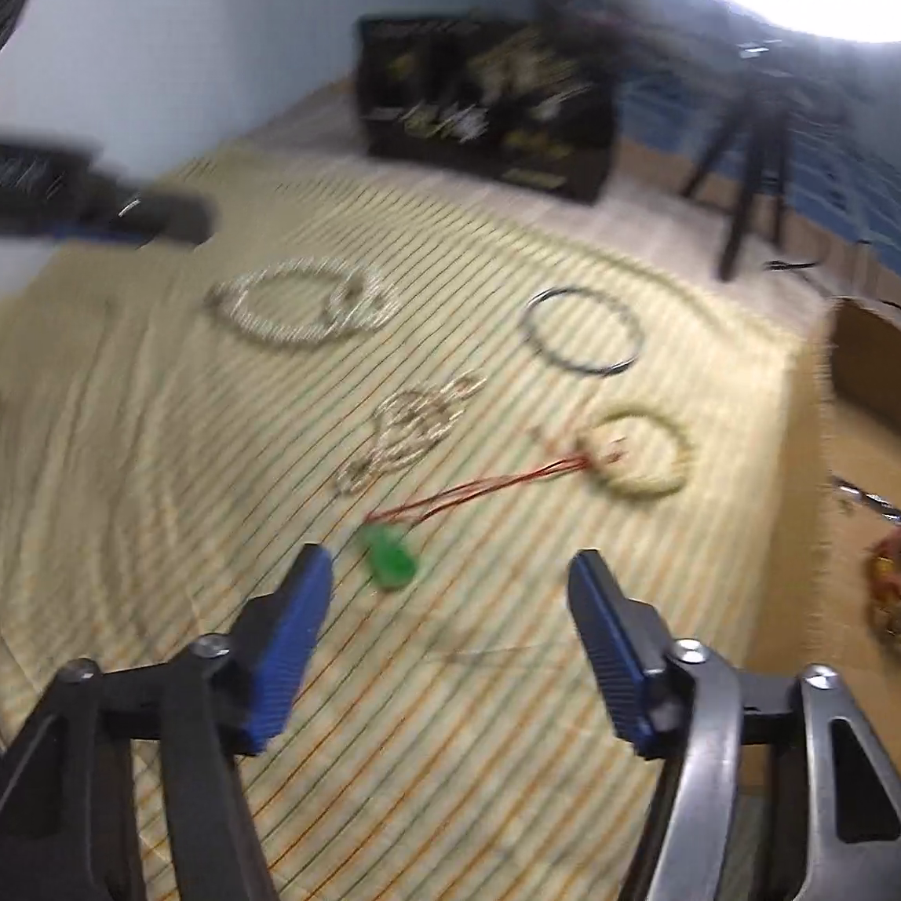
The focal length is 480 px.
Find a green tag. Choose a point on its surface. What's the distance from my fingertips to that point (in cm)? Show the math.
Where the fingertips would meet: pixel (450, 558), depth ≈ 12.9 cm
Green tag: pixel (392, 556), depth ≈ 19.5 cm
Ahead = object depth - fingertip depth = 19.5 - 12.9 = 6.6 cm
Right of the fingertips ≈ -2.3 cm
Down from the fingertips ≈ 1.8 cm
Straight-line distance = √(ahead² + right² + down²) = √(6.6² + (-2.3)² + 1.8²) = 7.2 cm
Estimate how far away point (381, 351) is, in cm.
26.4
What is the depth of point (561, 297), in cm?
28.9
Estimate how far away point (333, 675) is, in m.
0.169
